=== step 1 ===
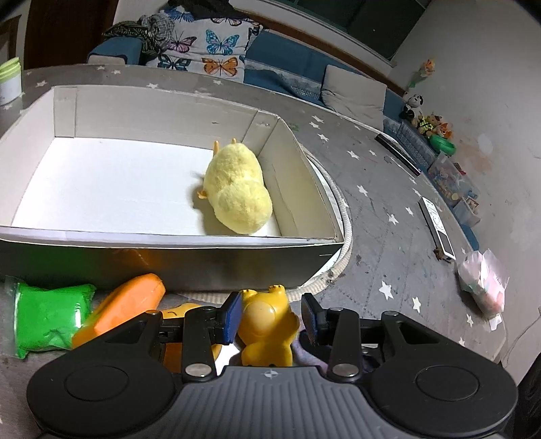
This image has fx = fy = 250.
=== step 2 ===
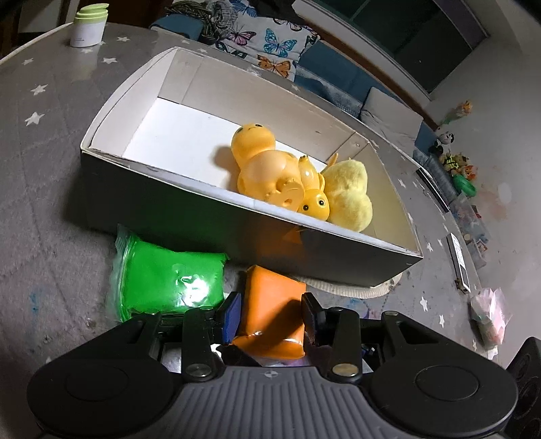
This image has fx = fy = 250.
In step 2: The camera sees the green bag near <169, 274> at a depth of 14.0 centimetres.
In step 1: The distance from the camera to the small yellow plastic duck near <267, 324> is 14.1 centimetres.
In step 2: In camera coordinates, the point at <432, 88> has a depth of 223.2 centimetres.
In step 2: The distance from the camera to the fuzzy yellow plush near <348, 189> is 24.0 centimetres.
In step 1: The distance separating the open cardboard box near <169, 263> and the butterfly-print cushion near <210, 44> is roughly 157.5 centimetres.
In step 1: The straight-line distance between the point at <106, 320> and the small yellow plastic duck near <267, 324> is 9.3 centimetres.
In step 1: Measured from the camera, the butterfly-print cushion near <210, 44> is 114.2 centimetres away.
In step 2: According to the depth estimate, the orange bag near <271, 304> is 15.0 centimetres from the camera.
